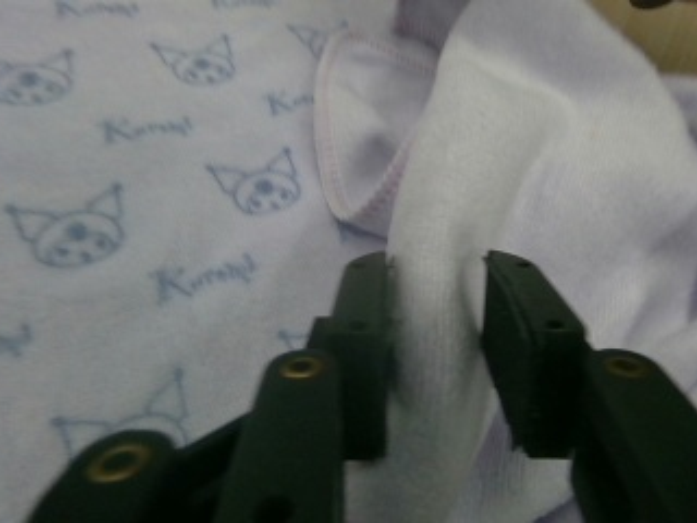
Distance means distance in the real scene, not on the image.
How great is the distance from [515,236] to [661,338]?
6.6cm

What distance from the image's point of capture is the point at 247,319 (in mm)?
137

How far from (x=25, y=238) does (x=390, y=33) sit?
16.6 centimetres

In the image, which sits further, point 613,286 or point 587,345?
point 613,286

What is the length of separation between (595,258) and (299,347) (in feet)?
0.34

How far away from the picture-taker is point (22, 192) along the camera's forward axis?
144 mm

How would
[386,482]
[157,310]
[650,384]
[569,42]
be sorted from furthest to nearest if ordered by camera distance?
[569,42] > [157,310] > [386,482] > [650,384]

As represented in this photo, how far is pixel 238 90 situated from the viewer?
18.1cm

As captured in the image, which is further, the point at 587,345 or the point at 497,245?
the point at 497,245

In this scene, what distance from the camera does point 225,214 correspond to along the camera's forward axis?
153 millimetres

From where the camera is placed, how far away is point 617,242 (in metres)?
0.16

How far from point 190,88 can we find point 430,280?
0.404ft

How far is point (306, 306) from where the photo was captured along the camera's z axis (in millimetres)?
142

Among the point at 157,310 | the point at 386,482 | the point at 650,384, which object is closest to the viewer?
the point at 650,384

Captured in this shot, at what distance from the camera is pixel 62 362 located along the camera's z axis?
0.12 metres

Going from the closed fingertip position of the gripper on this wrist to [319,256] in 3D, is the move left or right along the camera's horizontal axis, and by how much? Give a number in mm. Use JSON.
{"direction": "left", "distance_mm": 29}

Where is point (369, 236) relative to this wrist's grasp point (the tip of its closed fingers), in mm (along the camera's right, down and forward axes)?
(-13, -16, 44)

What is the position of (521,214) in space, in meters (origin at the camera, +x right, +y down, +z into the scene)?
(0.056, -0.015, 0.148)

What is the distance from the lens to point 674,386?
0.206 feet

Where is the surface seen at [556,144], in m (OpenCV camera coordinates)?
(0.074, -0.042, 0.162)

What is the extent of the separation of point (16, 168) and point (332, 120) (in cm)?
9.9

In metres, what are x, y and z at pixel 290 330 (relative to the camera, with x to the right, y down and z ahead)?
(-0.016, 0.020, 0.137)

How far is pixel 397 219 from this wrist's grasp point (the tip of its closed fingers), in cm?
2.4

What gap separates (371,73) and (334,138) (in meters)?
0.05

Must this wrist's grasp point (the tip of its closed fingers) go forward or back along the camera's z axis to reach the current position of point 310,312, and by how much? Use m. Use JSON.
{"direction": "forward", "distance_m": 0.029}

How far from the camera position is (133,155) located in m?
0.16

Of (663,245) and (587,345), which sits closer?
(587,345)
